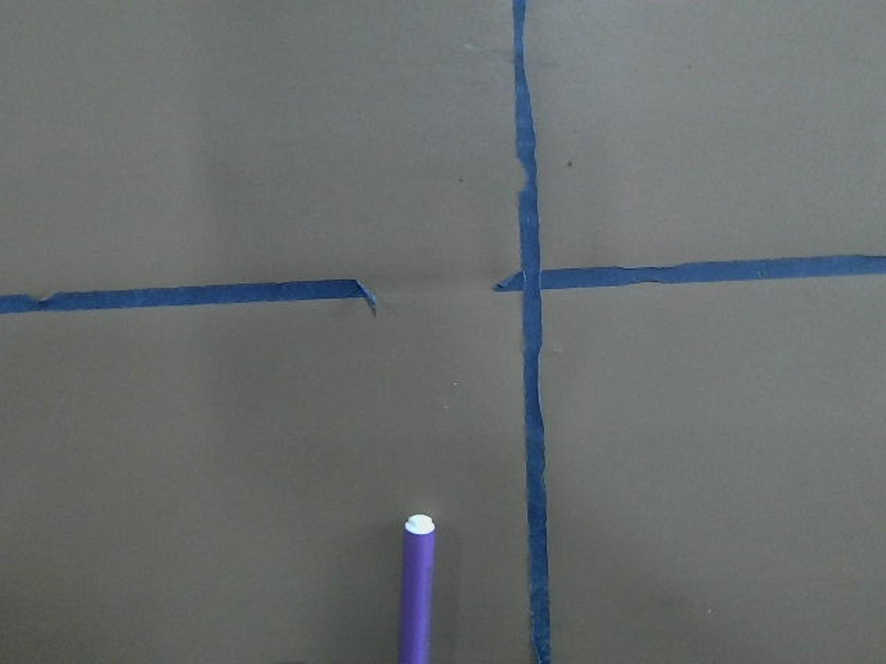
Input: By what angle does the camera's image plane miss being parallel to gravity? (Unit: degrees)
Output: 84°
